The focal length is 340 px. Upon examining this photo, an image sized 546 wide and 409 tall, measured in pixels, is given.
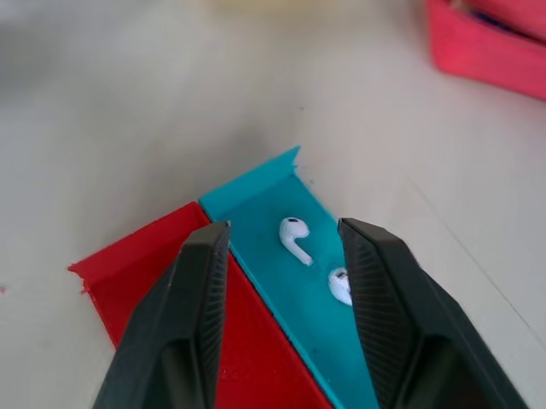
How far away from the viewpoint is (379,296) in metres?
0.069

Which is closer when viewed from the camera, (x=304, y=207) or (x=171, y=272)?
(x=171, y=272)

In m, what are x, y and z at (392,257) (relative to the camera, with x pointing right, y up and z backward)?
(0.026, -0.011, -0.070)

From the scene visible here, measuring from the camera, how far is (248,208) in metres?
0.216

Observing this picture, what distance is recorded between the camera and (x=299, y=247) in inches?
7.84

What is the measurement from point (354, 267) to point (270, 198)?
0.140m

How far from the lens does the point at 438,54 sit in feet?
1.051

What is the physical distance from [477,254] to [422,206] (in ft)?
0.169

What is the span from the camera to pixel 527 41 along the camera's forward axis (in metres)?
0.293

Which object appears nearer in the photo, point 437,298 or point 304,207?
point 437,298

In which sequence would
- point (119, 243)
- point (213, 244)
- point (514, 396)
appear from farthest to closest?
point (119, 243)
point (213, 244)
point (514, 396)

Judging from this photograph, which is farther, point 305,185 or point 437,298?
point 305,185

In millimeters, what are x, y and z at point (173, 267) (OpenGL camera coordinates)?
(-19, -13, -69)

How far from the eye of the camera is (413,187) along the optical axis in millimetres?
258

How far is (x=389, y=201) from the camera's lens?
24.8 cm

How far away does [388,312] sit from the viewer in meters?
0.065

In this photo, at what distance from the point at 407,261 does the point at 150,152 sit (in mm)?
209

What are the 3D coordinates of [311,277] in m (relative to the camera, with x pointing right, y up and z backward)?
(0.025, -0.043, -0.193)

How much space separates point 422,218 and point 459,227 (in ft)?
0.098

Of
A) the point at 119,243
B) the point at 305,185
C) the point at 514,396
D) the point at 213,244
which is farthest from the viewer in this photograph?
the point at 305,185

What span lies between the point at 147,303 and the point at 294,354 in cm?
10.7

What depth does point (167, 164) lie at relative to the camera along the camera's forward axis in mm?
234
